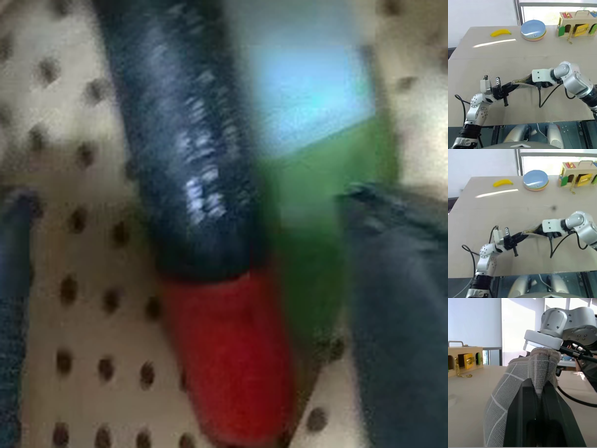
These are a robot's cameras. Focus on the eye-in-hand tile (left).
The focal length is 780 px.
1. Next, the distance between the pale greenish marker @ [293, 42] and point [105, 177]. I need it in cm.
I get 3.5 cm.
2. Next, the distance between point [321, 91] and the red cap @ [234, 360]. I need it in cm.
I get 4.1 cm.
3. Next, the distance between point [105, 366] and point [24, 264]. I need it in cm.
I get 3.9 cm.
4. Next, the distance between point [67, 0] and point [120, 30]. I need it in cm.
I get 1.3 cm.
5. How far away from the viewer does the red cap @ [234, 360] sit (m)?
I'd say 0.115 m.
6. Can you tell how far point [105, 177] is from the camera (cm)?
Roughly 11.8 cm from the viewpoint.
